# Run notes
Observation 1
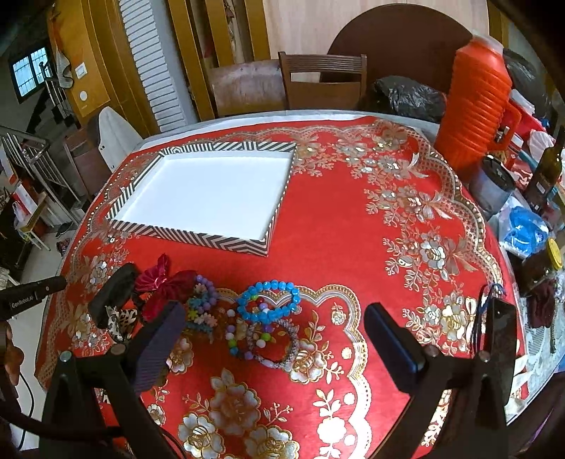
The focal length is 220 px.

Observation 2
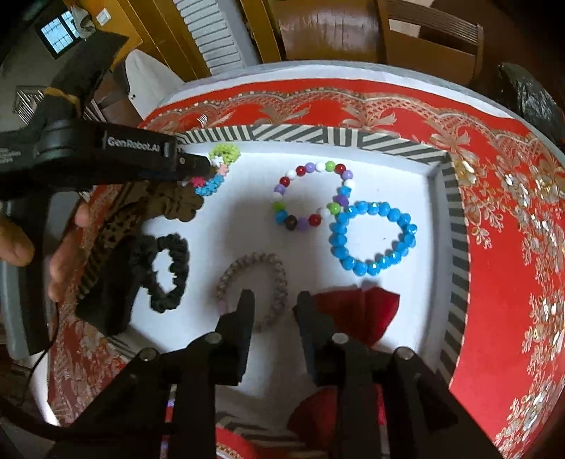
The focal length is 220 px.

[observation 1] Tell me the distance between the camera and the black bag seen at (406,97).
55.9 cm, roughly.

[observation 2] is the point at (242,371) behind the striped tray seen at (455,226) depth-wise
no

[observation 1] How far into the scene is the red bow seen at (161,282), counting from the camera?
Looks like 24.8 cm.

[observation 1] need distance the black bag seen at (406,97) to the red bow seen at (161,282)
About 93.0 cm apart.

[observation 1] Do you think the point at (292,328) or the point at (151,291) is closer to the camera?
It looks like the point at (292,328) is nearer.

